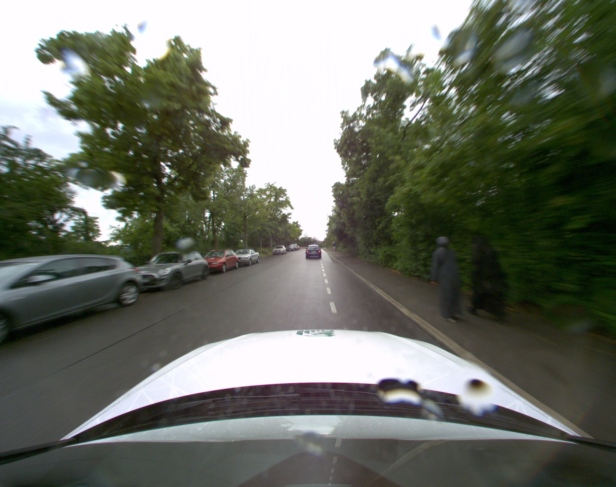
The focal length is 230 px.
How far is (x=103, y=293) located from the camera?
5.57 metres

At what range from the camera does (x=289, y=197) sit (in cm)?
4478

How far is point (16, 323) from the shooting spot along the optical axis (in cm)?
406

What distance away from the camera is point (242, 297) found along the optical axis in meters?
6.73

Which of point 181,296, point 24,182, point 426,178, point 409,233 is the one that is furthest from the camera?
point 24,182

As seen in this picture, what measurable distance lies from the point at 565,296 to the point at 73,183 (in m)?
18.8

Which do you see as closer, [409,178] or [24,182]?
[409,178]

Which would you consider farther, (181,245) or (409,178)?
(181,245)

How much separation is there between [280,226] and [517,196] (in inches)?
1557

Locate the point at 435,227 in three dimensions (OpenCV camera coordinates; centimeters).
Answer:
(397, -45, 746)

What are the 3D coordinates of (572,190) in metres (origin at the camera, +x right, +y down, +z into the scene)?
(3.63, -0.71, 3.22)

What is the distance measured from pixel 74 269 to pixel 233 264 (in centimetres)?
1044

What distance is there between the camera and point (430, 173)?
553 centimetres

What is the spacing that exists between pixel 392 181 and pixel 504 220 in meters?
3.56

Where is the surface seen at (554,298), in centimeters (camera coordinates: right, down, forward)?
(429, 99, 408)

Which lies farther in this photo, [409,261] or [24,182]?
[24,182]

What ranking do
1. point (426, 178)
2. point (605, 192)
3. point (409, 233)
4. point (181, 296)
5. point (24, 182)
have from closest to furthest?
point (605, 192) → point (426, 178) → point (181, 296) → point (409, 233) → point (24, 182)

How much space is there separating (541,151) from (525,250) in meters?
1.94

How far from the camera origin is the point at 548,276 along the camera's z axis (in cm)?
409

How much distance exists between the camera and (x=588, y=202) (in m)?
3.11

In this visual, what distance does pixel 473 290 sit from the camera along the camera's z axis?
431 centimetres

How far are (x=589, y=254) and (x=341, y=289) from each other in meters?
5.45

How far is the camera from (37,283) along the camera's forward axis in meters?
4.43
